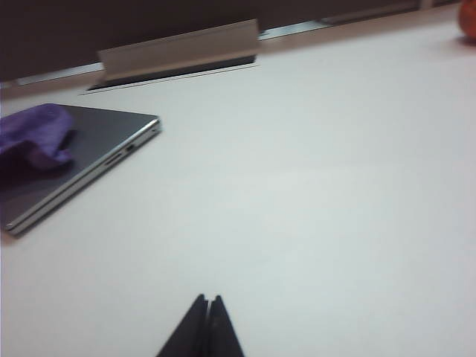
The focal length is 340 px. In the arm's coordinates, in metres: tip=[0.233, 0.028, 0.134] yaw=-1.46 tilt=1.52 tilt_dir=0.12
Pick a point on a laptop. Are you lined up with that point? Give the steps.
Laptop: at (101, 137)
Where the gripper would land if lowered straight down: below the image
Error right in the image ≈ -0.214 m
Error up in the image ≈ 0.355 m
Image right, in the arm's axes = (cos(yaw), sin(yaw)) = (cos(-1.46), sin(-1.46)) = (0.111, -0.994)
Image up, in the arm's axes = (-sin(yaw), cos(yaw)) = (0.994, 0.111)
Move = error right × image right + error up × image up = -0.214 × (0.111, -0.994) + 0.355 × (0.994, 0.111) = (0.329, 0.252) m
New position = tip + move = (0.233, 0.028) + (0.329, 0.252) = (0.562, 0.280) m
Length of the move = √(0.329² + 0.252²) = 0.414 m
Lined up (within 0.02 m)? 0.414 ≥ 0.02, so no
